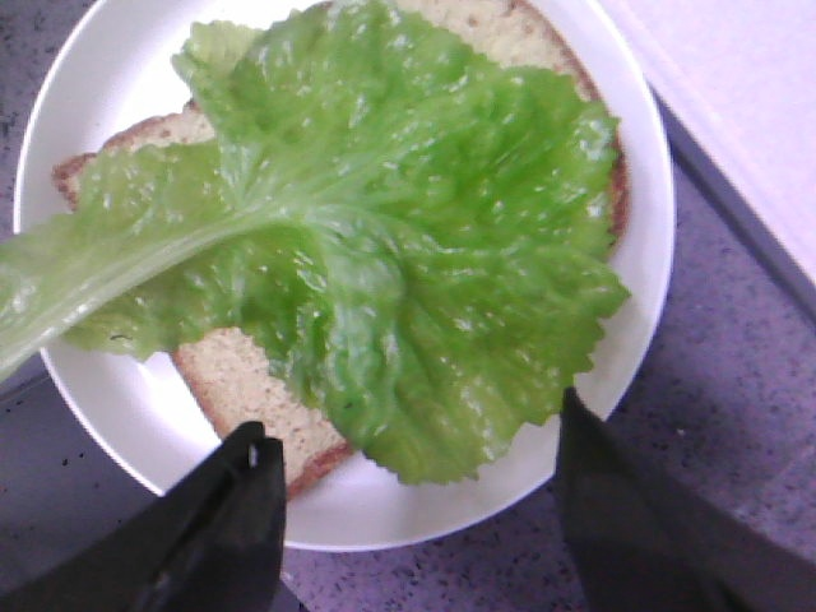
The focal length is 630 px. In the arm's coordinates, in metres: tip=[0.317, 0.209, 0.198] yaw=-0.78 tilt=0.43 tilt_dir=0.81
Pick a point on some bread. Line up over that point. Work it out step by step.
Bread: pixel (222, 369)
Going straight down, the gripper lands at: (420, 437)
Error right in the image ~ -0.056 m
Error up in the image ~ 0.017 m
Image right, in the arm's axes = (cos(yaw), sin(yaw)) = (cos(-0.78), sin(-0.78)) = (0.711, -0.703)
Image up, in the arm's axes = (-sin(yaw), cos(yaw)) = (0.703, 0.711)
Move = error right * image right + error up * image up = -0.056 * (0.711, -0.703) + 0.017 * (0.703, 0.711) = (-0.028, 0.051) m
Goal = tip + move = (0.317, 0.209) + (-0.028, 0.051) = (0.289, 0.260) m
Distance to move = sqrt((-0.028)**2 + 0.051**2) = 0.058 m
Already lined up (within 0.02 m)? 0.058 >= 0.02, so no
